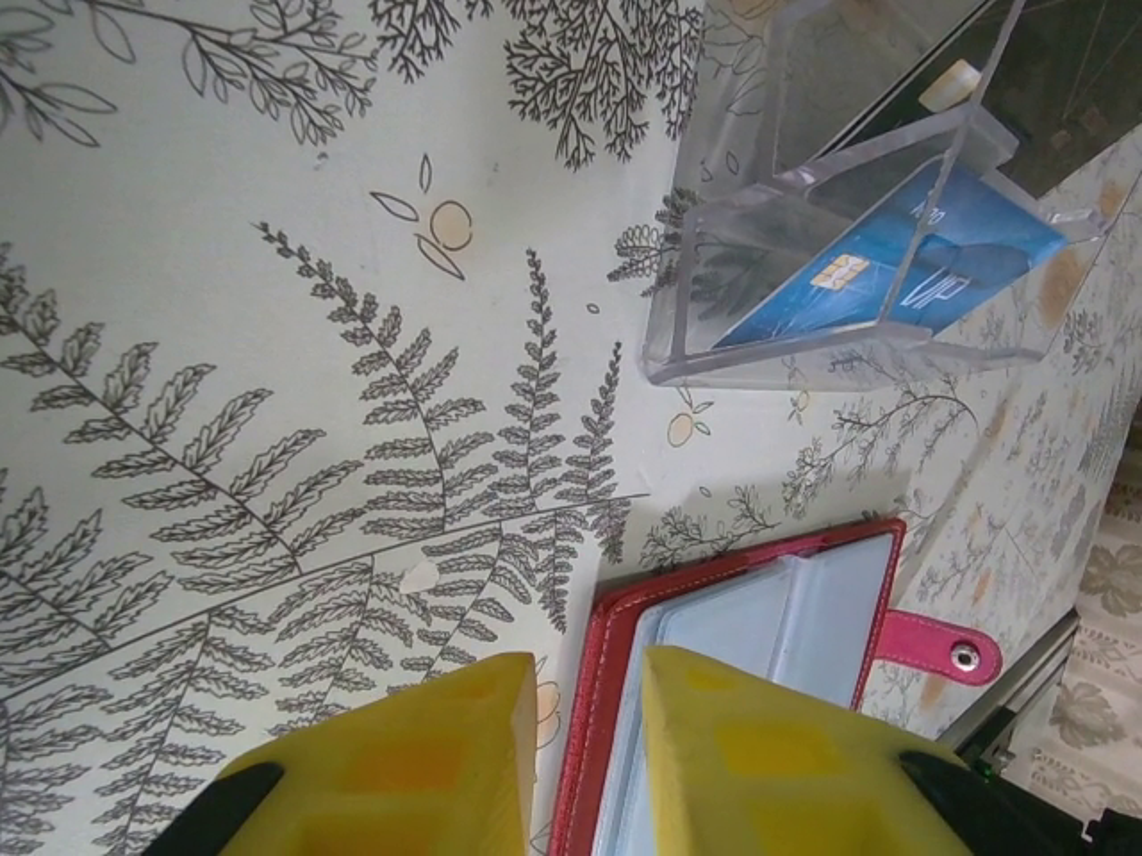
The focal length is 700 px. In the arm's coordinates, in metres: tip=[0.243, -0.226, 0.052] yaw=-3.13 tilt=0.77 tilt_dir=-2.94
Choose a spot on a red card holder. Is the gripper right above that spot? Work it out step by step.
Red card holder: pixel (953, 651)
Where the gripper would land: (434, 579)
Error right in the picture ≈ 0.201 m
Error up in the picture ≈ -0.103 m
Picture right, in the arm's axes = (cos(yaw), sin(yaw)) = (cos(-3.13), sin(-3.13)) = (-1.000, -0.012)
Picture up, in the arm's axes = (-sin(yaw), cos(yaw)) = (0.012, -1.000)
Move = error right * picture right + error up * picture up = 0.201 * (-1.000, -0.012) + (-0.103) * (0.012, -1.000) = (-0.202, 0.101) m
New position = tip + move = (0.243, -0.226) + (-0.202, 0.101) = (0.041, -0.125) m
Distance to move = sqrt((-0.202)^2 + 0.101^2) = 0.226 m
Lined up (within 0.02 m)? 0.226 >= 0.02, so no
